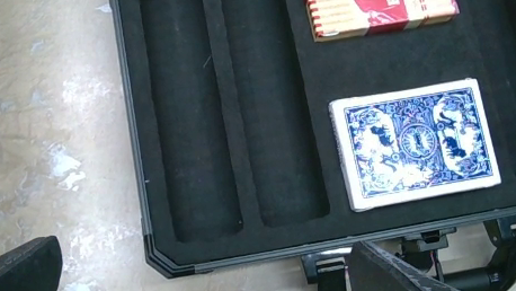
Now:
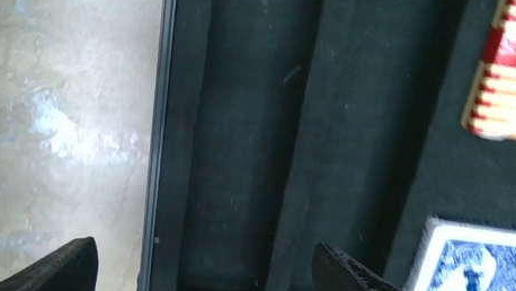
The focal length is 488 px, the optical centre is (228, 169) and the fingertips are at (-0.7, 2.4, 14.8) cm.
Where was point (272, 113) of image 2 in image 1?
[203, 88]
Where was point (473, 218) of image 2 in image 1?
[358, 94]
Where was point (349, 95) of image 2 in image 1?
[247, 63]
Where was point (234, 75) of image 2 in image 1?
[171, 74]
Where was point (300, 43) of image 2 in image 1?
[204, 43]
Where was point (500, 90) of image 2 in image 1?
[321, 8]
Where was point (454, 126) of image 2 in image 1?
[310, 42]
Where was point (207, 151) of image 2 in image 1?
[169, 127]
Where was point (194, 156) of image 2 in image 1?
[161, 135]
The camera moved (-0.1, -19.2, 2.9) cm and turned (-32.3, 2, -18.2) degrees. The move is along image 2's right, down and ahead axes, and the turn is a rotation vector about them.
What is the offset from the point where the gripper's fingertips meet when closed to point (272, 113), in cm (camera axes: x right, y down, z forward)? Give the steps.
Same point in image 1: (203, 88)
Lens distortion: small
With the camera's turn undone = (203, 88) rotated by (32.3, -2, 18.2) degrees = (264, -270)
Disparity in y = -270 - 113 = -383 px
Pixels from centre = -270 - 169 = -439 px
Depth = (focal length * move down - pixels from centre * move ahead) / disparity = (488 * (-19.2) - (-439) * 2.9) / (-383) = (-9369.6 - (-1273.1)) / (-383) = -8096.5 / (-383) = 21.1 cm
Right of the camera = (x - centre x) * depth / focal length = (272 - 228) * 21.1 / 488 = 1.9 cm
Down from the camera = (y - centre y) * depth / focal length = (113 - 169) * 21.1 / 488 = -2.4 cm
Offset = (right, down, depth) - fingertips = (1.9, -2.4, 21.1) - (-0.7, 2.4, 14.8) = (2.6, -4.8, 6.3) cm
Would closing now pinch that exact spot? no
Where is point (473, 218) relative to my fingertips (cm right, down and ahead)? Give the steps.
Same point in image 1: (358, 94)
Lens distortion: small
With the camera's turn undone = (358, 94) rotated by (32.3, -2, 18.2) degrees = (445, -184)
Disparity in y = -184 - 218 = -402 px
Pixels from centre = -184 - 169 = -353 px
Depth = (focal length * move down - pixels from centre * move ahead) / disparity = (488 * (-19.2) - (-353) * 2.9) / (-402) = (-9369.6 - (-1023.7)) / (-402) = -8345.9 / (-402) = 20.8 cm
Right of the camera ~ 10.6 cm
Down from the camera ~ 2.1 cm
Offset = (right, down, depth) - fingertips = (10.6, 2.1, 20.8) - (-0.7, 2.4, 14.8) = (11.3, -0.3, 6.0) cm
Would closing now pinch that exact spot? no
